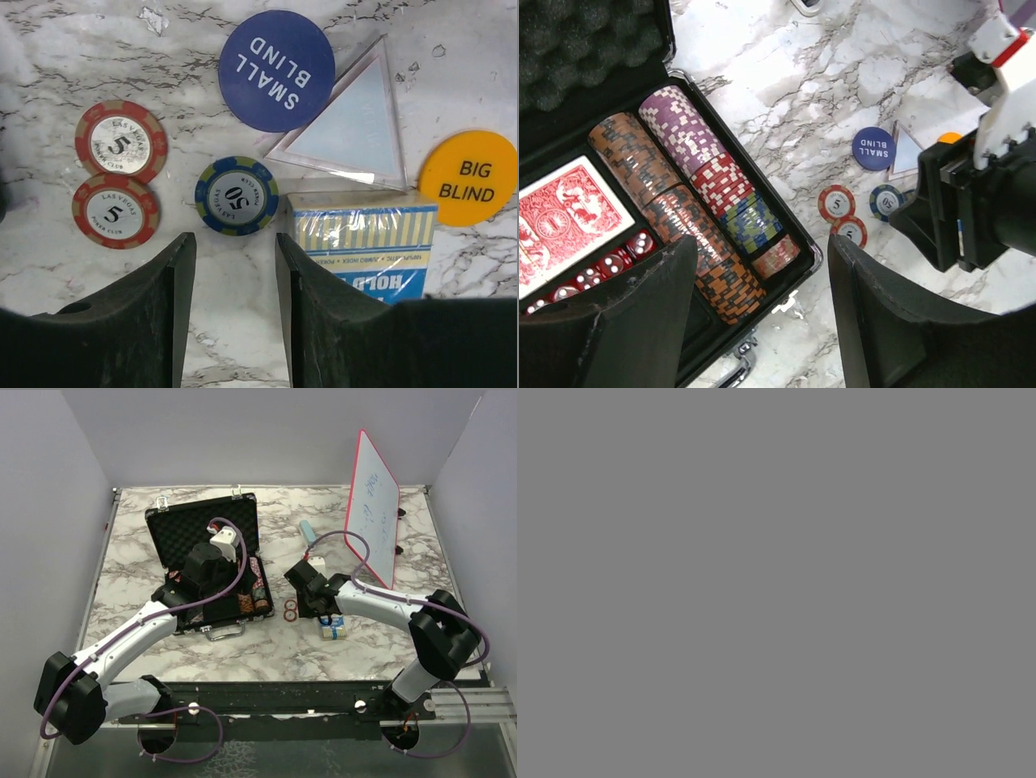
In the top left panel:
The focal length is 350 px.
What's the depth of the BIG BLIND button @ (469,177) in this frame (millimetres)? I'd say 171 millimetres.
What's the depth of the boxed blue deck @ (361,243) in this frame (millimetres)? I'd say 159 millimetres.
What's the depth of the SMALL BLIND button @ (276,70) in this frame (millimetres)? I'd say 143 millimetres.
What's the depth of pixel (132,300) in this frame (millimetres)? I'd say 78 millimetres.
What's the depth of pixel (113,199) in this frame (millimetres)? I'd say 160 millimetres.
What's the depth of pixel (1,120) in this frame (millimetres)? I'd say 148 millimetres.
